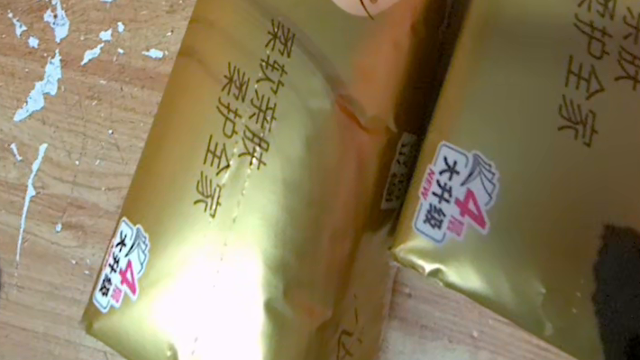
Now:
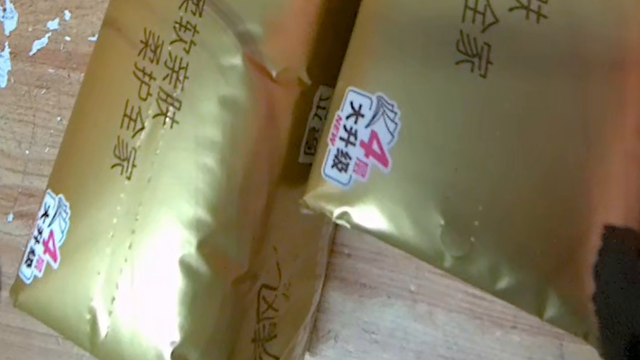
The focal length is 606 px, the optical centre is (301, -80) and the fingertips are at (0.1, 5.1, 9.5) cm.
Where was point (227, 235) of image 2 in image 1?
[312, 280]
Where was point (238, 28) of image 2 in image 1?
[327, 72]
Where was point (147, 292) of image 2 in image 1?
[231, 334]
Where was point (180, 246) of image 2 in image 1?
[266, 289]
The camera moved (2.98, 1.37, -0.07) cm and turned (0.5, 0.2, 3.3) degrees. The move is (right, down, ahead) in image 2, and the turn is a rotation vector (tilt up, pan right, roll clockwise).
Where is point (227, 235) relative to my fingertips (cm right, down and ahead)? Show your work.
Same point in image 1: (312, 280)
Lens distortion: small
Corrected for the turn = (312, 280) rotated by (-0.5, -0.2, -3.3) degrees = (331, 286)
Parallax in x = 331 - 227 = 104 px
Pixels from centre = 331 - 301 = 30 px
Depth = (focal length × move right - pixels from centre × move ahead) / parallax = (606 × 2.98 - 30 × (-0.07)) / 104 = (1805.88 - (-2.1)) / 104 = 1807.98 / 104 = 17.4 cm
Right of the camera ≈ -2.1 cm
Down from the camera ≈ 8.4 cm
From the fingertips = (right, down, depth) - fingertips = (-2.1, 8.4, 17.4) - (0.1, 5.1, 9.5) = (-2.2, 3.3, 7.9) cm
Is that point where the fingertips would close? no
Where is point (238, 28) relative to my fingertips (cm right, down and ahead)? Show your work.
Same point in image 1: (327, 72)
Lens distortion: small
Corrected for the turn = (327, 72) rotated by (-0.5, -0.2, -3.3) degrees = (334, 76)
Parallax in x = 334 - 238 = 96 px
Pixels from centre = 334 - 301 = 33 px
Depth = (focal length × move right - pixels from centre × move ahead) / parallax = (606 × 2.98 - 33 × (-0.07)) / 96 = (1805.88 - (-2.31)) / 96 = 1808.19 / 96 = 18.8 cm
Right of the camera ≈ -2.0 cm
Down from the camera ≈ 3.1 cm
From the fingertips = (right, down, depth) - fingertips = (-2.0, 3.1, 18.8) - (0.1, 5.1, 9.5) = (-2.1, -2.0, 9.3) cm
Is that point where the fingertips would close? no
